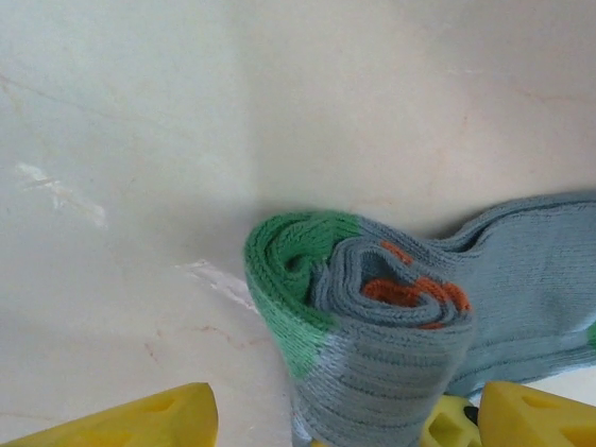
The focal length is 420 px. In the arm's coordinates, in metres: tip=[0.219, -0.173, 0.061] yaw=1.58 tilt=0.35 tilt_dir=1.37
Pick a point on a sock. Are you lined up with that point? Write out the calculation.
Sock: at (386, 319)
Spot straight below the gripper: (328, 362)
Gap right in the picture ~ 0.017 m
Gap up in the picture ~ 0.006 m
Picture right, in the arm's axes = (cos(yaw), sin(yaw)) = (cos(1.58), sin(1.58)) = (-0.009, 1.000)
Picture up, in the arm's axes = (-sin(yaw), cos(yaw)) = (-1.000, -0.009)
Move = gap right * picture right + gap up * picture up = 0.017 * (-0.009, 1.000) + 0.006 * (-1.000, -0.009) = (-0.006, 0.017) m
Target = tip + move = (0.219, -0.173) + (-0.006, 0.017) = (0.213, -0.156) m
Distance to move = sqrt((-0.006)**2 + 0.017**2) = 0.018 m
Lined up (within 0.02 m)? 0.018 < 0.02, so yes
